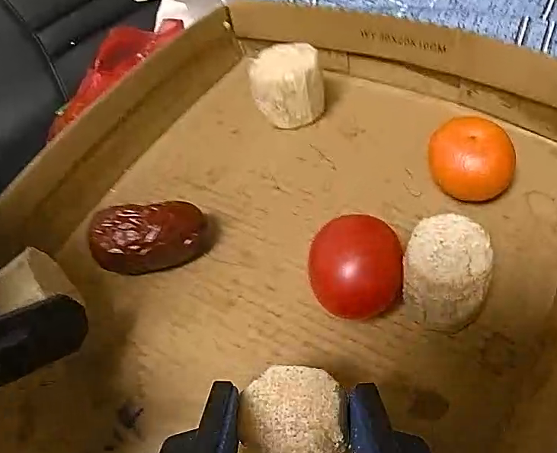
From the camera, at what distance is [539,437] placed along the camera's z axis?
0.09 m

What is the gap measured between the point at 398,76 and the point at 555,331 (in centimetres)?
13.9

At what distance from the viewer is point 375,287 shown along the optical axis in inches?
5.16

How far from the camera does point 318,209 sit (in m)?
0.18

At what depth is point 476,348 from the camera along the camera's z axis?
0.440ft

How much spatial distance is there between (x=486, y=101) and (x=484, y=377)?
0.412 ft

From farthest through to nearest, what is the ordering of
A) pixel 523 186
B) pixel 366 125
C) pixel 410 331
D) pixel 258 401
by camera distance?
pixel 366 125, pixel 523 186, pixel 410 331, pixel 258 401

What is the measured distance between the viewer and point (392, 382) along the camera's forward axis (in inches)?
5.22

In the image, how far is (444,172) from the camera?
0.16 meters

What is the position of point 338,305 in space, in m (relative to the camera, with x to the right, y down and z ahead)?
(0.018, 0.023, 0.136)

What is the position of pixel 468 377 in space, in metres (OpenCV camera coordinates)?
(0.058, 0.045, 0.129)

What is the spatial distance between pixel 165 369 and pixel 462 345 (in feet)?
0.32

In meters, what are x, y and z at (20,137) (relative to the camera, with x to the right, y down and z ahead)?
(-0.518, -0.190, 0.834)

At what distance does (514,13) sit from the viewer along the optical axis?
9.84 inches

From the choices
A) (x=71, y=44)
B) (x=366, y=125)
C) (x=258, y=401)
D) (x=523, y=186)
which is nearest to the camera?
(x=258, y=401)

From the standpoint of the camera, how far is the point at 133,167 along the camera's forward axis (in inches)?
8.75

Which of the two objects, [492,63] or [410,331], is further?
[492,63]

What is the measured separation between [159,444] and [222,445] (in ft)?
0.18

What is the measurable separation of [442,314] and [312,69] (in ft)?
0.38

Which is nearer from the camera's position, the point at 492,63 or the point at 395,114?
the point at 492,63

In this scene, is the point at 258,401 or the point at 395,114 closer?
the point at 258,401

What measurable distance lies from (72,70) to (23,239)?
0.80 meters

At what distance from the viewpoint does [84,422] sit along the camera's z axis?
142 mm
